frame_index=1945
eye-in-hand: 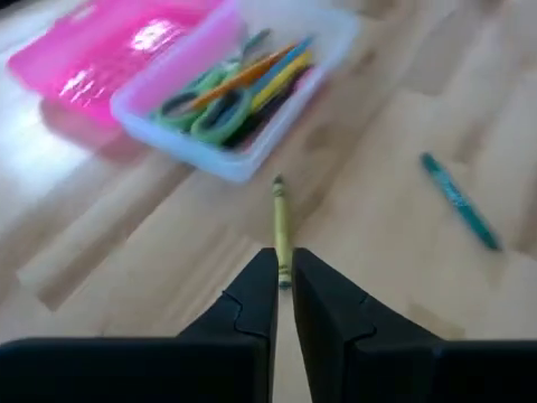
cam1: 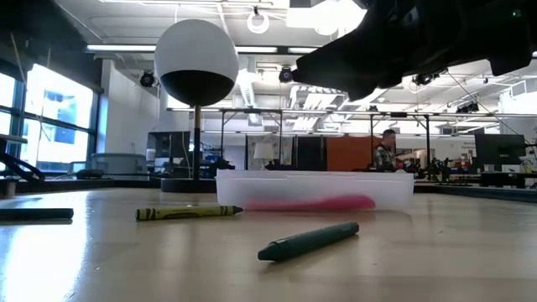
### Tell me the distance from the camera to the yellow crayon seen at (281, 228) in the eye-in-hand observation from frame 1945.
260mm

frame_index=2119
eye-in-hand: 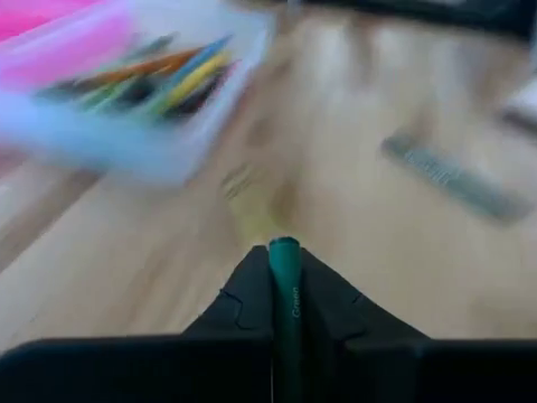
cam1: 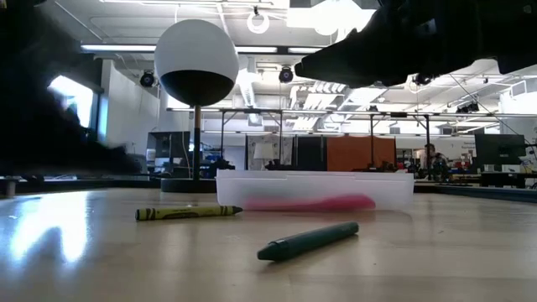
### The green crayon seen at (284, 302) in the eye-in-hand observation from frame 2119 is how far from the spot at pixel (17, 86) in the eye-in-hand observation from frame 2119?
220mm

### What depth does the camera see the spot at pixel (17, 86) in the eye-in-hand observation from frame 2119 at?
209mm

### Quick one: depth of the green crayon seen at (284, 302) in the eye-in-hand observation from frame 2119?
81mm

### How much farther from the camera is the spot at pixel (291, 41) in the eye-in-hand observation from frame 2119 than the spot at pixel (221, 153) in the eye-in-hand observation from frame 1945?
143mm

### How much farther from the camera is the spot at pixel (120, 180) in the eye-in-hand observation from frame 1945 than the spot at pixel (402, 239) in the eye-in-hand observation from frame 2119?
105mm

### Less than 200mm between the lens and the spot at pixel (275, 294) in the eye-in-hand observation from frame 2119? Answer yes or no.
yes

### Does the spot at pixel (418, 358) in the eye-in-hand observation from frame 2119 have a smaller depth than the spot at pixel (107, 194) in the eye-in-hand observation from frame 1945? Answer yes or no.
yes

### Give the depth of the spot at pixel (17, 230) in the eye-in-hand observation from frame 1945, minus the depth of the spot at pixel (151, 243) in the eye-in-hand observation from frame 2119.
101mm

